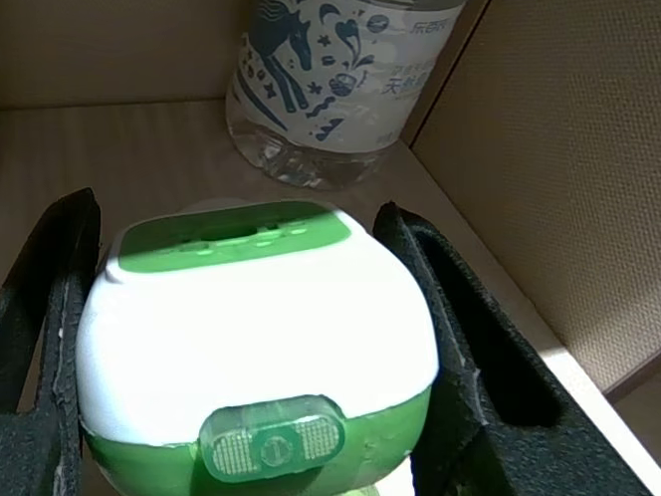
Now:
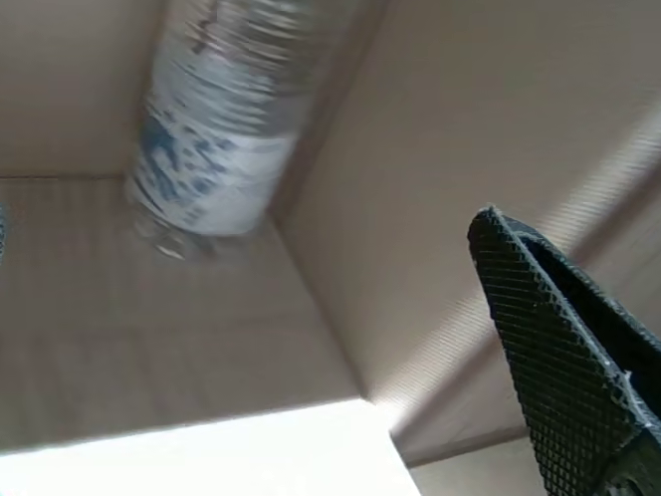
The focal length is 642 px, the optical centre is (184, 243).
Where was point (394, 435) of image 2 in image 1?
[616, 391]
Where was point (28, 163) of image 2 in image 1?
[104, 87]
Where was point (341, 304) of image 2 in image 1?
[518, 230]
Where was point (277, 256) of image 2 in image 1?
[415, 181]
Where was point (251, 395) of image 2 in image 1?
hidden
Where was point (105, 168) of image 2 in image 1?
[196, 89]
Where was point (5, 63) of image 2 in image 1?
out of view
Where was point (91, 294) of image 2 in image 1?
hidden
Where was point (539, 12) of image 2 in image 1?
out of view
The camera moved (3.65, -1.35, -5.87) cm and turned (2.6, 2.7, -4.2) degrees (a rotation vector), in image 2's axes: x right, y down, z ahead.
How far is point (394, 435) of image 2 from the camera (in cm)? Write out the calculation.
In image 1: (616, 391)
Lens distortion: too large to triangulate
Depth ≈ 26.1 cm
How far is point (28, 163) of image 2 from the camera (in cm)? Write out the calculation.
In image 1: (104, 87)
Lens distortion: small
Without the rotation = (104, 87) rotated by (-2.6, -2.7, 4.2) degrees = (85, 110)
Parallax in x = 85 − 28 = 57 px
Pixels from centre = 85 − 184 = -99 px
Depth = (focal length × move right − pixels from centre × move ahead) / parallax = (642 × 3.65 − (-99) × (-5.87)) / 57 = (2343.3 − 581.13) / 57 = 1762.17 / 57 = 30.9 cm
